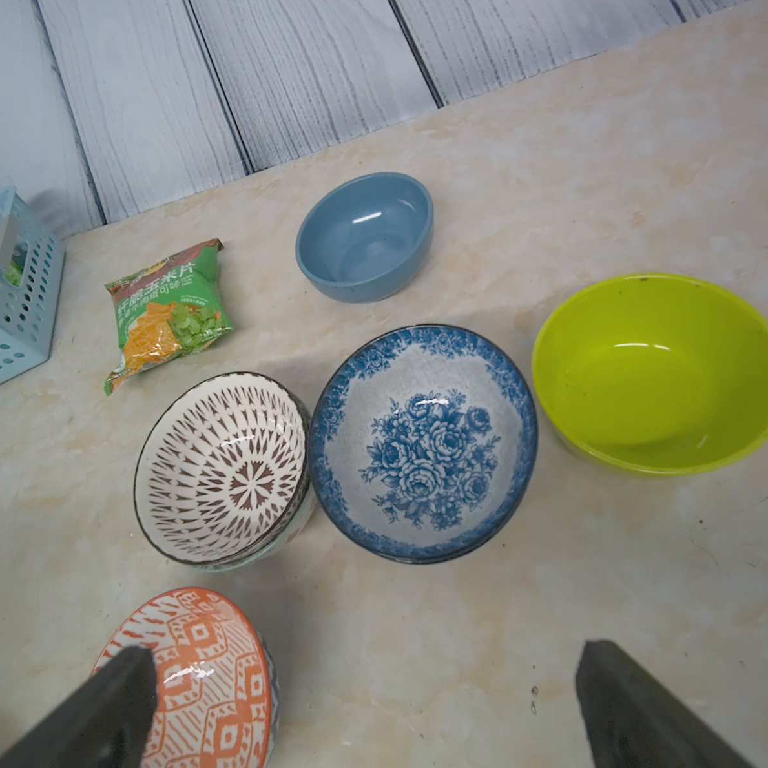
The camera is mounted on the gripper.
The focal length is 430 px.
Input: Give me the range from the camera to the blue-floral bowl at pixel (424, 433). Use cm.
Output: approximately 26.1 cm
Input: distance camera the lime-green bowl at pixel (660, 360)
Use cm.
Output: approximately 25.8 cm
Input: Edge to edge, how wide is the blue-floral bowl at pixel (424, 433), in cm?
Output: approximately 11.5 cm
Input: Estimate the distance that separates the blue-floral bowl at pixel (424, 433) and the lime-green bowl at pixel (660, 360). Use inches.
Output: approximately 5.7 in
